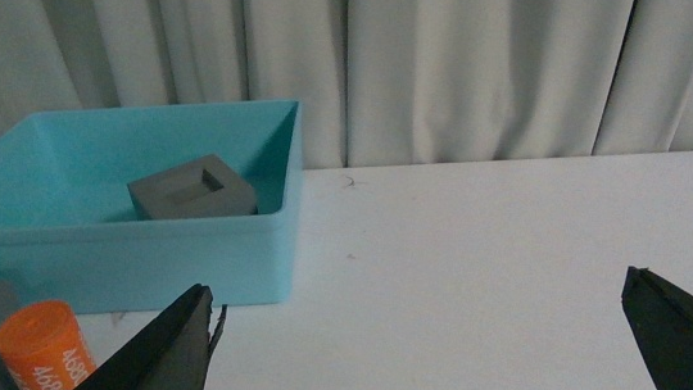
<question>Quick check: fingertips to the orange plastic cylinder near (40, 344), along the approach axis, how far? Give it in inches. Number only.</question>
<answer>5.8</answer>
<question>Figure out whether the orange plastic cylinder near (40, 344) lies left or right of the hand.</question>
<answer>left</answer>
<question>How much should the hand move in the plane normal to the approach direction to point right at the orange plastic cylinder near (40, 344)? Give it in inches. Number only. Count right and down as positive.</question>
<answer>[-8.3, 7.3]</answer>
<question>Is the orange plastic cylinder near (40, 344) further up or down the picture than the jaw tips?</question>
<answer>down</answer>
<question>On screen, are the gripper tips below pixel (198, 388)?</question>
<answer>no</answer>
